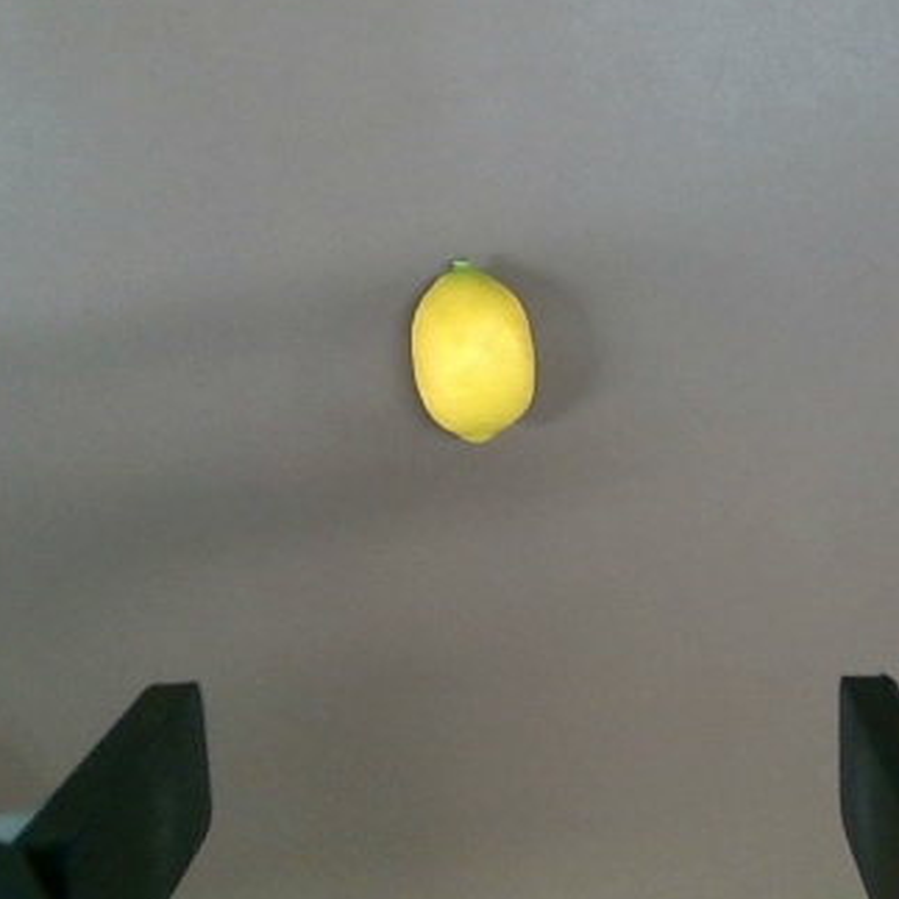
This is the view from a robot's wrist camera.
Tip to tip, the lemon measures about 8.9 cm.
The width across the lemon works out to 6.1 cm.
